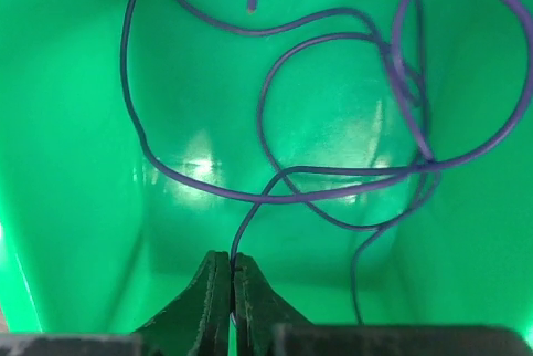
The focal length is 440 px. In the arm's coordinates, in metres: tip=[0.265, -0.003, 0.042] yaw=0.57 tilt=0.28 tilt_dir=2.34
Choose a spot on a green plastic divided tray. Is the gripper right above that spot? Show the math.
Green plastic divided tray: pixel (30, 109)
Where the gripper would land: (234, 218)
Offset right in the picture ≈ -0.036 m
Offset up in the picture ≈ 0.067 m
Picture right, in the arm's axes = (cos(yaw), sin(yaw)) = (cos(0.57), sin(0.57)) = (0.842, 0.540)
Picture up, in the arm's axes = (-sin(yaw), cos(yaw)) = (-0.540, 0.842)
Move = offset right × picture right + offset up × picture up = -0.036 × (0.842, 0.540) + 0.067 × (-0.540, 0.842) = (-0.066, 0.037) m
Target = tip + move = (0.265, -0.003) + (-0.066, 0.037) = (0.199, 0.034) m
Distance to move = √((-0.066)² + 0.037²) = 0.076 m
Lined up (within 0.02 m)? 0.076 ≥ 0.02, so no
